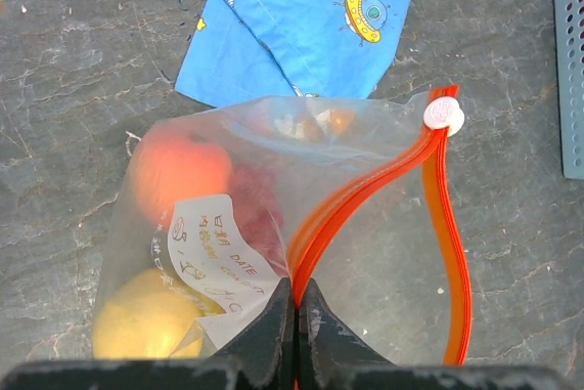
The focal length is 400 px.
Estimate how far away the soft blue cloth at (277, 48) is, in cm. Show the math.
Actual size: about 20.1 cm
Endpoints: (189, 48), (396, 48)
Apparent size = 396 - 189 = 207 px
Depth = focal length * actual size / apparent size = 400 * 20.1 / 207 = 38.8 cm
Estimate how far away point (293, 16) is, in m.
0.384
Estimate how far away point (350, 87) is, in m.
0.392
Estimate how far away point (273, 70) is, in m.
0.377
